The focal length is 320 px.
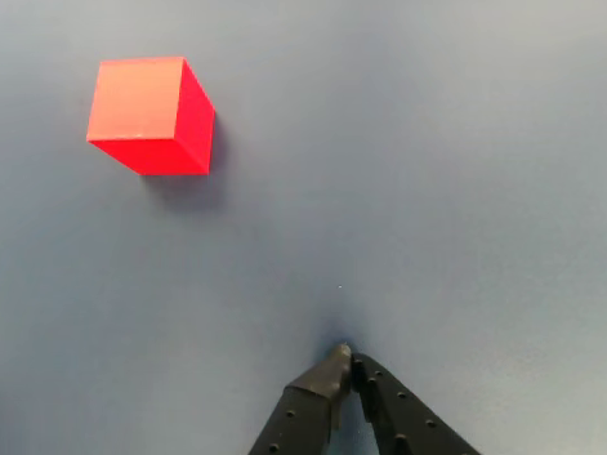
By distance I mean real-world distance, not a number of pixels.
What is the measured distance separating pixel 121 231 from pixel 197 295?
5.4cm

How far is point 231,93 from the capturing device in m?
0.174

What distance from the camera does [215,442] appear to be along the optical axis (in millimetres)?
138

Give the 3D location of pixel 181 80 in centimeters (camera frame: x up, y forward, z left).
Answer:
(6.4, 13.8, 5.4)

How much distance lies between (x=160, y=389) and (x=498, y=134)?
0.202 m

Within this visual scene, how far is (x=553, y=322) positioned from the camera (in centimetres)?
14.0

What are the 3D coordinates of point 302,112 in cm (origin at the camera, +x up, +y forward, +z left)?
(6.0, 16.9, 0.1)

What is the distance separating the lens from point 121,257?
0.521 ft

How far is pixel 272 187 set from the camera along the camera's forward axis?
0.161 metres

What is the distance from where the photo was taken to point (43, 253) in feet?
0.531

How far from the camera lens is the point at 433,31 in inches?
6.84

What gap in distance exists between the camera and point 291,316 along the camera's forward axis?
0.147 metres

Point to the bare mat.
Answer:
(505, 186)

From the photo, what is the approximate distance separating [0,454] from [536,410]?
24.6 centimetres
